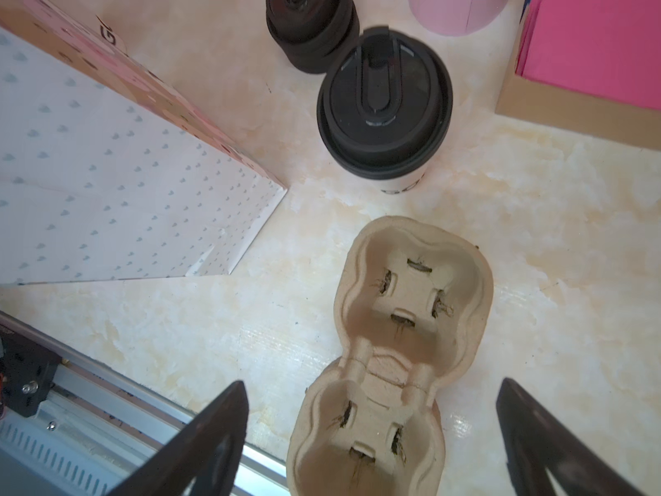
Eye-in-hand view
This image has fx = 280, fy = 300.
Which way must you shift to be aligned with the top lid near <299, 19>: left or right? Left for the top lid near <299, 19>.
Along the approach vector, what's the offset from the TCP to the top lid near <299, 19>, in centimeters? Roughly 25.7 cm.
